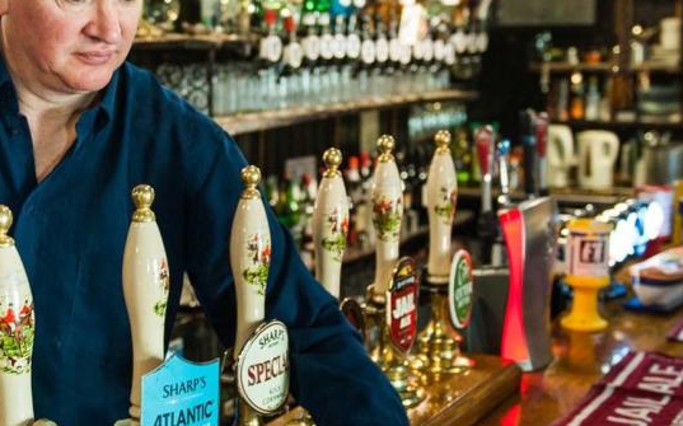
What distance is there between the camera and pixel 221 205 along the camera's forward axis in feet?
5.84

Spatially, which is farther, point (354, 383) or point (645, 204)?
point (645, 204)

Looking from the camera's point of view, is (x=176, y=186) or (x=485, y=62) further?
(x=485, y=62)

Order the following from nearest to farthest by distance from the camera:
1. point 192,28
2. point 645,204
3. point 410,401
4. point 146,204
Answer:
point 146,204, point 410,401, point 645,204, point 192,28

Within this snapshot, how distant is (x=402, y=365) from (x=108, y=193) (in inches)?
26.4

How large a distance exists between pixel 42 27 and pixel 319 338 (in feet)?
1.87

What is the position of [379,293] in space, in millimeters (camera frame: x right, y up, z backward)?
(62, -133, -2025)

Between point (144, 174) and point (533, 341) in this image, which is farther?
point (533, 341)

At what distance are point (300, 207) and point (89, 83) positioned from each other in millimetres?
3940

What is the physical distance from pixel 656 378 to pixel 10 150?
1.48m

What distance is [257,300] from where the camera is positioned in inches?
62.2

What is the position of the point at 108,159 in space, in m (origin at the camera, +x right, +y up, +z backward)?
(-0.33, 0.08, -1.73)

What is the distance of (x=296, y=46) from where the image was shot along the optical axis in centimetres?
525

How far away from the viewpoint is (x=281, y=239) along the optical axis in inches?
67.9

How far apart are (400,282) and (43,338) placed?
2.02ft

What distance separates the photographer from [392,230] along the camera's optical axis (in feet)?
6.56

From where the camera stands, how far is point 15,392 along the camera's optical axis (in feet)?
3.91

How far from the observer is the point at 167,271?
1381mm

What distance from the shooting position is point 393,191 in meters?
1.99

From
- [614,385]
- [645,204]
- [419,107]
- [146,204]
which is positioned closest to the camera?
[146,204]

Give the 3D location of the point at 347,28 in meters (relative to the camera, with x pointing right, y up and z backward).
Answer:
(0.03, 0.88, -5.83)

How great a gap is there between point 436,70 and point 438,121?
1.12 feet

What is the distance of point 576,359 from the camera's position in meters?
2.71
